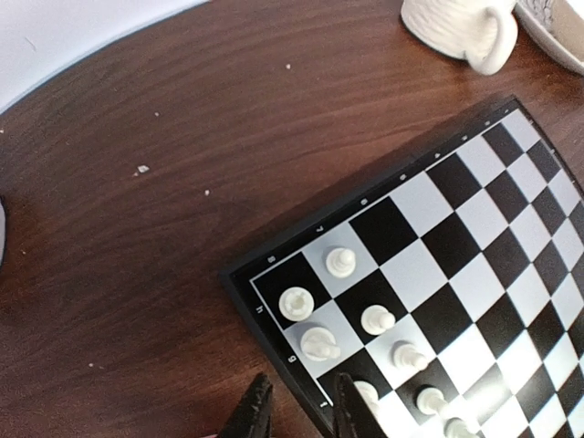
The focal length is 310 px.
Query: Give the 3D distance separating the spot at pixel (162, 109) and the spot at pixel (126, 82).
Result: 6.0 centimeters
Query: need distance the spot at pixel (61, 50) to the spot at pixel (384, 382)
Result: 42.8 centimeters
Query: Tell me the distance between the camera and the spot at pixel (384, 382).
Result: 15.0 centimeters
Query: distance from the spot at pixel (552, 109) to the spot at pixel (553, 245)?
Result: 16.8 centimeters
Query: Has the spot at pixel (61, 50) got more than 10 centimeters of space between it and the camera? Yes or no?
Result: yes
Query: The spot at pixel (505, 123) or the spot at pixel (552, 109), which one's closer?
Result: the spot at pixel (505, 123)
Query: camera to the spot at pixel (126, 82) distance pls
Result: 22.3 centimeters
